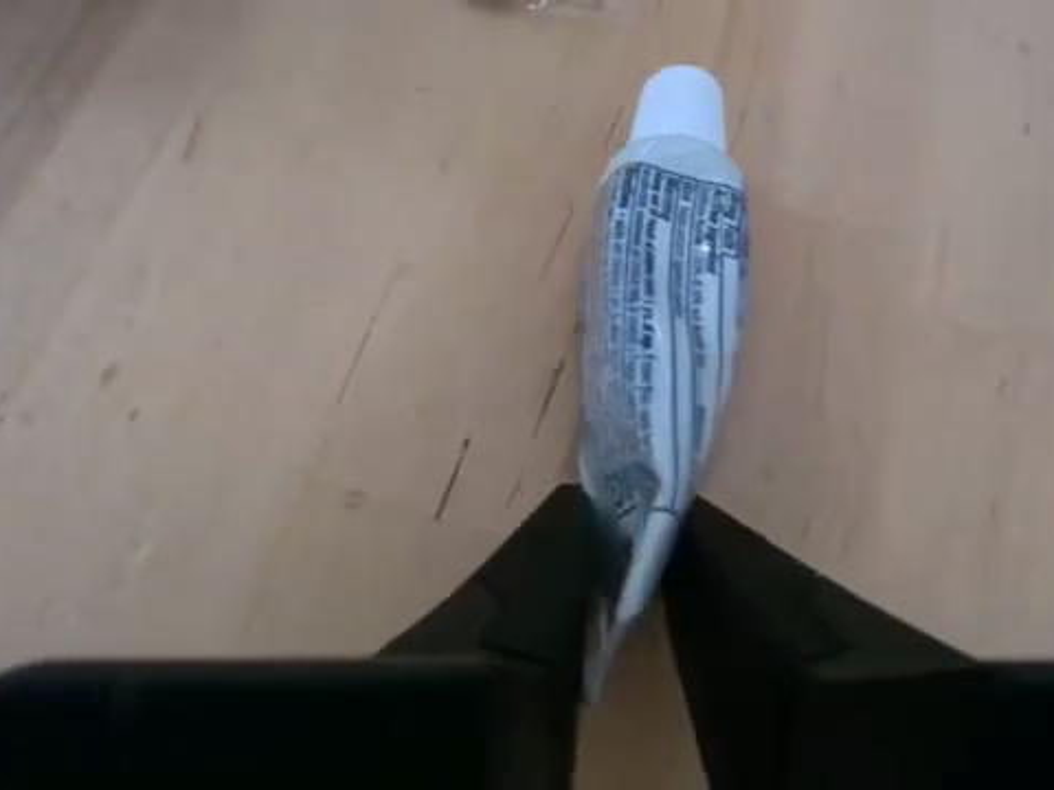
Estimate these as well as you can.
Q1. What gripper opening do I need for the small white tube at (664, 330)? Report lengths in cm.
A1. ~1.8 centimeters

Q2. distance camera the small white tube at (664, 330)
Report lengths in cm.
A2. ~8.6 centimeters

